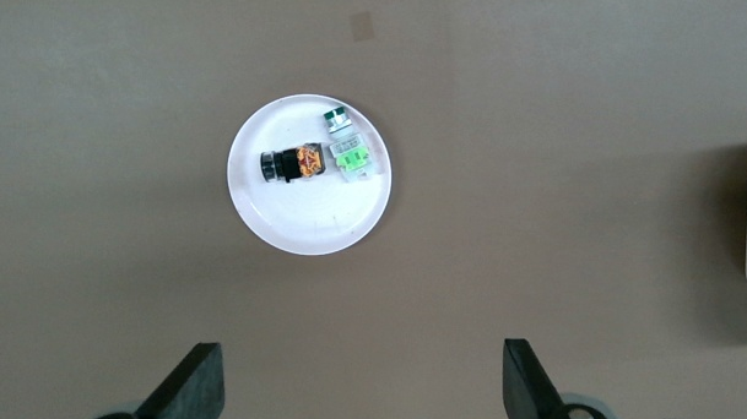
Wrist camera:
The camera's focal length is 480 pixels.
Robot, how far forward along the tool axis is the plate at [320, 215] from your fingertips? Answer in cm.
39.6

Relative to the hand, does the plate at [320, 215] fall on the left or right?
left

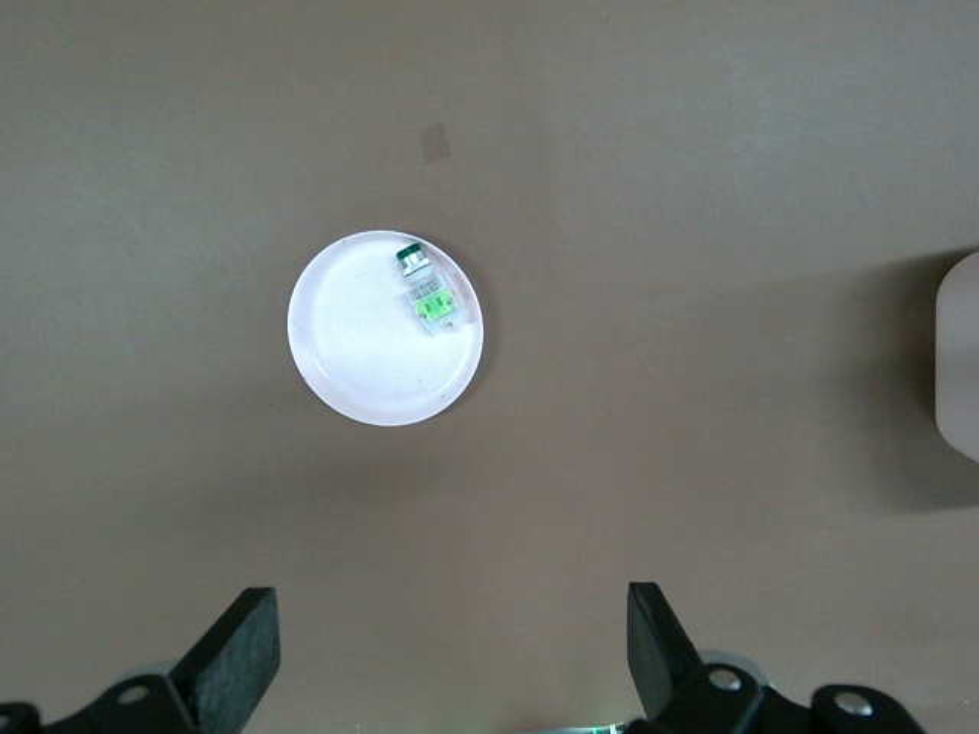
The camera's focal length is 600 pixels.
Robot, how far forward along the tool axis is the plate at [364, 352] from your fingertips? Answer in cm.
41.8

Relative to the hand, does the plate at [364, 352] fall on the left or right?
left

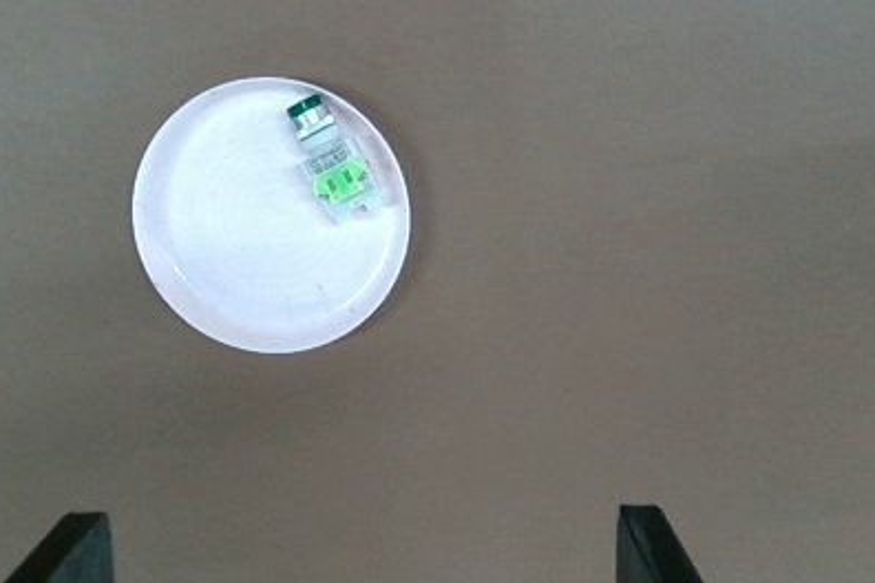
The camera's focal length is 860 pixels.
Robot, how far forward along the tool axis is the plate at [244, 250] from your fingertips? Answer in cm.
42.2

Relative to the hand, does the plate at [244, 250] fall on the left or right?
left

